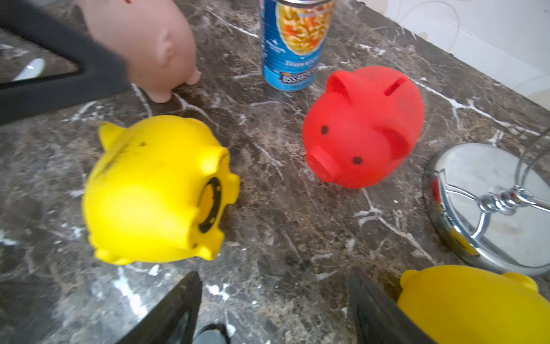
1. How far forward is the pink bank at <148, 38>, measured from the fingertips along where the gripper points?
0.164 metres
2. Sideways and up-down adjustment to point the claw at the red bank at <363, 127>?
right 0.069 metres and up 0.048 metres
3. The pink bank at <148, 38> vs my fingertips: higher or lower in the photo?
higher
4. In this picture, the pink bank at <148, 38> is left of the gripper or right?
left
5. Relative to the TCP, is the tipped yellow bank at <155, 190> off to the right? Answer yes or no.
no
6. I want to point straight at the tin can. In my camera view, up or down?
up
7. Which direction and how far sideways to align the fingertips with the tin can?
right 0.022 metres
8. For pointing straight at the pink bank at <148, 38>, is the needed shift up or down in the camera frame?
up
